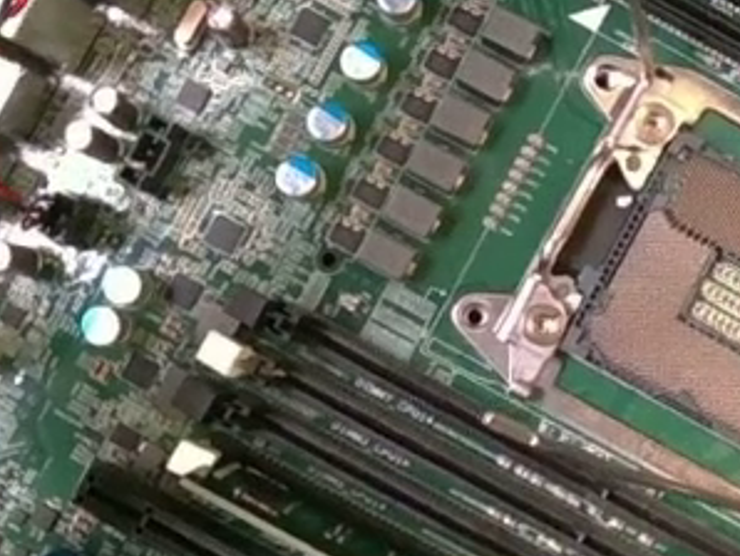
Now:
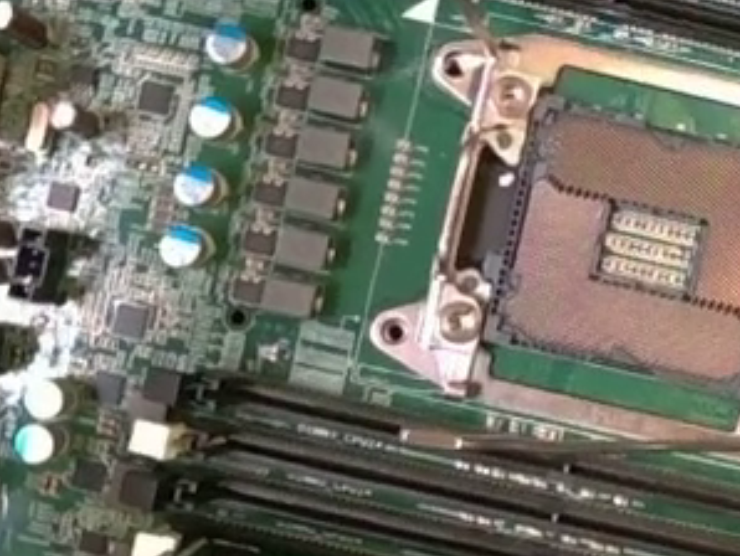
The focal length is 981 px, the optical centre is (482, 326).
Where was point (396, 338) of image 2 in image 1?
[474, 323]
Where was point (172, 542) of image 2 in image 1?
[211, 458]
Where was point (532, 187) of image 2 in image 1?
[648, 215]
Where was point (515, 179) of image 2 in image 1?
[633, 203]
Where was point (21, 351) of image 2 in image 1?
[110, 232]
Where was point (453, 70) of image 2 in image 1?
[601, 82]
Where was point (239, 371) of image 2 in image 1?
[315, 311]
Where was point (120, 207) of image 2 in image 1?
[245, 121]
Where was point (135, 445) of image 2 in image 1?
[203, 354]
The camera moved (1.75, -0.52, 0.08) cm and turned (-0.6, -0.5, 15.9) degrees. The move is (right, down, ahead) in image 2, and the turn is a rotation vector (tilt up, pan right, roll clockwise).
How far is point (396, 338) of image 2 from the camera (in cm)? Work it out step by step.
Match in image 1: (474, 323)
Lens distortion: small
Without the rotation = (474, 323) rotated by (0.6, 0.5, -15.9) degrees = (481, 314)
Parallax in x = 481 − 396 = 85 px
Pixels from centre = 481 − 482 = -1 px
Depth = (focal length × move right − pixels from centre × move ahead) ÷ parallax = (981 × 1.75 − (-1) × 0.08) ÷ 85 = (1716.75 − (-0.08)) ÷ 85 = 1716.83 ÷ 85 = 20.2 cm
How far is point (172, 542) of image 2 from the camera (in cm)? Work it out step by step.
Match in image 1: (211, 458)
Lens distortion: small
Without the rotation = (211, 458) rotated by (0.6, 0.5, -15.9) degrees = (265, 515)
Parallax in x = 265 − 172 = 93 px
Pixels from centre = 265 − 482 = -217 px
Depth = (focal length × move right − pixels from centre × move ahead) ÷ parallax = (981 × 1.75 − (-217) × 0.08) ÷ 93 = (1716.75 − (-17.36)) ÷ 93 = 1734.11 ÷ 93 = 18.6 cm
